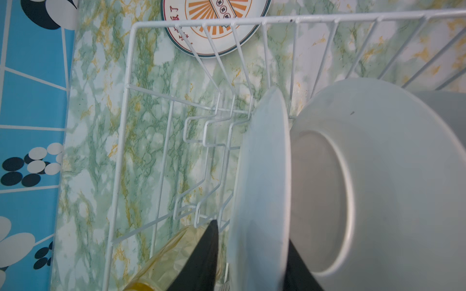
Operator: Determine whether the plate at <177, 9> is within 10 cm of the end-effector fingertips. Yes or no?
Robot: No.
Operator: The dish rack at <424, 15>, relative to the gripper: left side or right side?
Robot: Right.
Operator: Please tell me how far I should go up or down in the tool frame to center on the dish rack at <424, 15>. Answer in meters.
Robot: Up: 0.104 m.
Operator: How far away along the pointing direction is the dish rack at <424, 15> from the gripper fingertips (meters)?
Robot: About 0.058 m.
